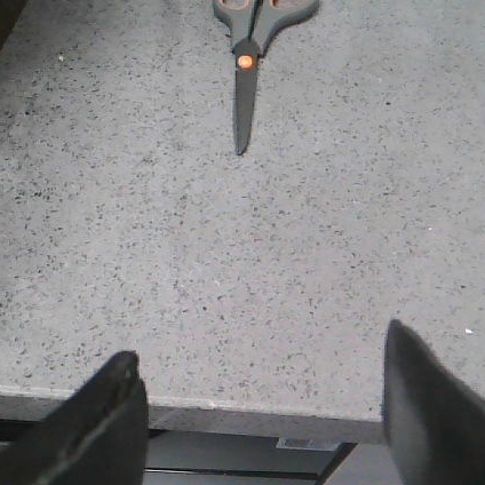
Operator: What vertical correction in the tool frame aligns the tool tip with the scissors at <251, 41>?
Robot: You'd move 0.058m up.
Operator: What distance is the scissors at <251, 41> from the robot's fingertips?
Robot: I estimate 0.328m.
